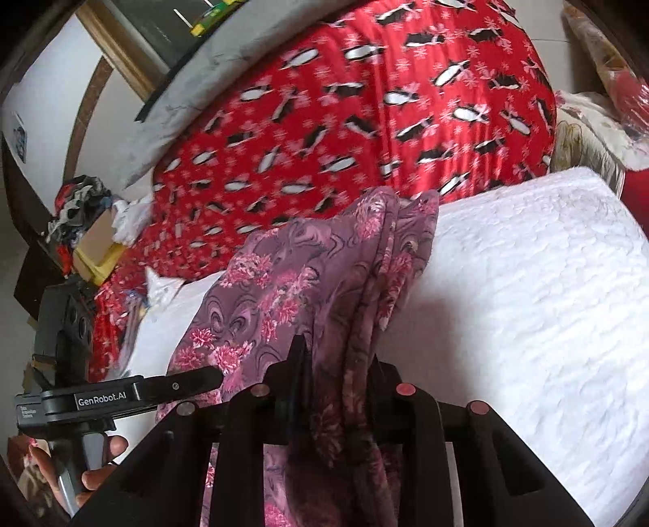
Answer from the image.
Prompt: distance from camera to the point at (144, 159)?
1: 33 centimeters 2: 15 centimeters
Response: 1

Prompt: What distance separates the point at (495, 370) from the camera?
1: 5 centimeters 2: 15 centimeters 3: 8 centimeters 4: 3 centimeters
Response: 2

Prompt: From the viewpoint of this shot, is the point at (459, 245) under 50 centimeters away?
1: Yes 2: No
Response: 1

Prompt: Tell me the distance from the camera to the point at (536, 200).
1: 40 centimeters 2: 21 centimeters
Response: 2

Prompt: Does the point at (423, 304) lie farther from the camera than the point at (367, 301)?
1: Yes 2: No
Response: 1

Prompt: So how far away from us is the point at (275, 216) in this picture?
1: 44 centimeters 2: 284 centimeters 3: 81 centimeters 4: 152 centimeters
Response: 1

